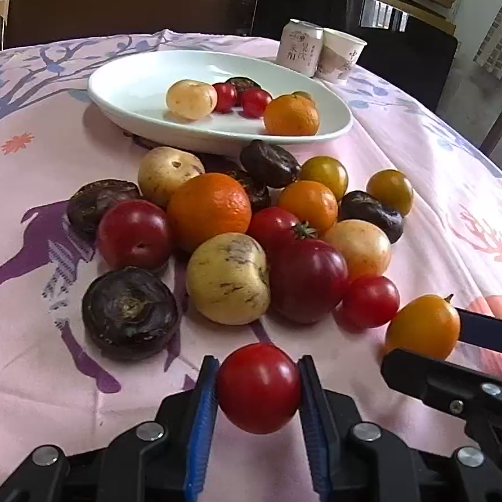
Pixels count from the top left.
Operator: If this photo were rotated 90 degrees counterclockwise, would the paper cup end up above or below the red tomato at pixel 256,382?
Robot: Above
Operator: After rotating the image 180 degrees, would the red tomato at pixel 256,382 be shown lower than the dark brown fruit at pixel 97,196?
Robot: No
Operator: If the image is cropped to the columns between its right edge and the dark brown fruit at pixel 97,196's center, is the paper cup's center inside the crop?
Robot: Yes
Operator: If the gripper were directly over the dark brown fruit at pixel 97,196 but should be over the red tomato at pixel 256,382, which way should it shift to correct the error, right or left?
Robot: Right
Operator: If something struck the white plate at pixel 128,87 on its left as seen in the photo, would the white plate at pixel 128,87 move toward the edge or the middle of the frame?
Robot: The middle
